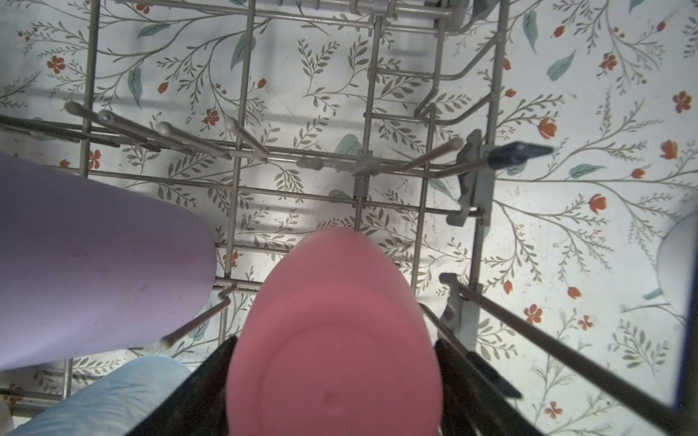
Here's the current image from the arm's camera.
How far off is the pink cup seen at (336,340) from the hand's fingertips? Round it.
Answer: About 0.04 metres straight-line.
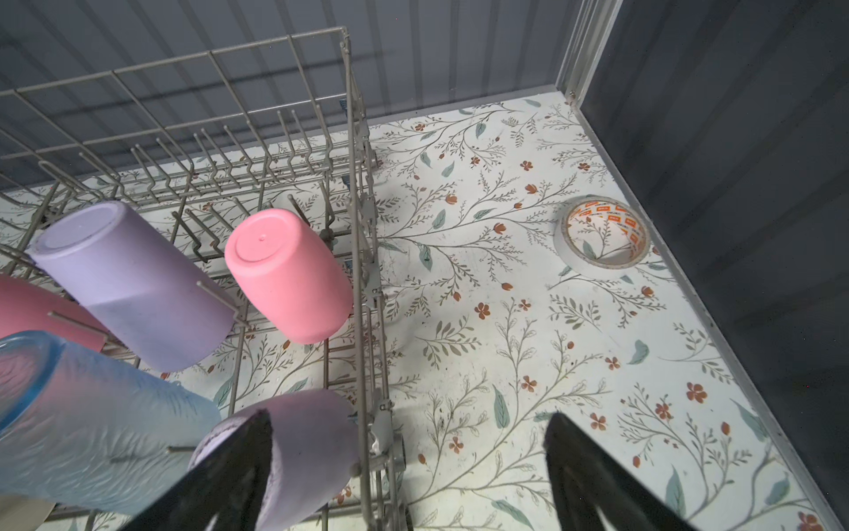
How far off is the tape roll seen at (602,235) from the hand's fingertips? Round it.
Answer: About 0.35 metres straight-line.
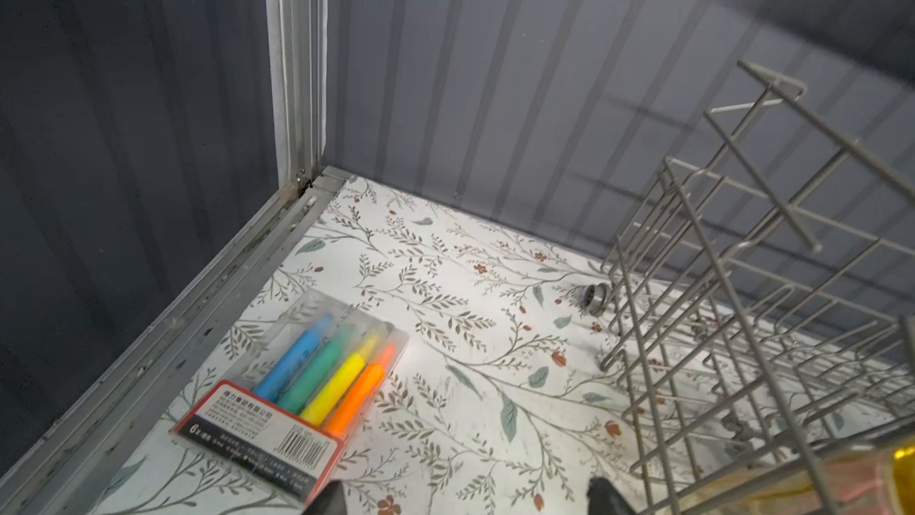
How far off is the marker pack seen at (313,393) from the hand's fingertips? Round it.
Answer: About 0.20 metres straight-line.
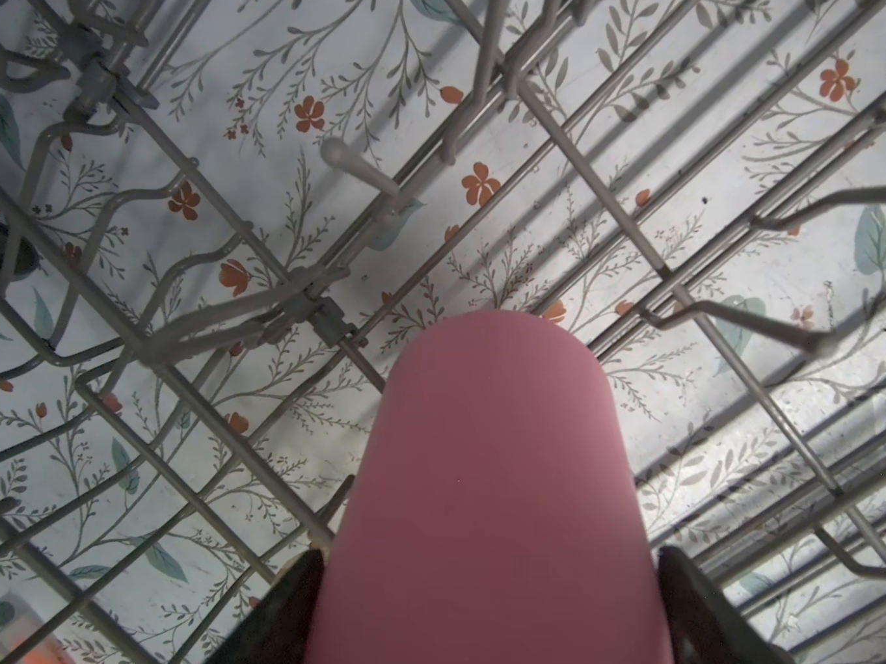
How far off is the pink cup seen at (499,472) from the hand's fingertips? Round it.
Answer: About 0.03 metres straight-line.
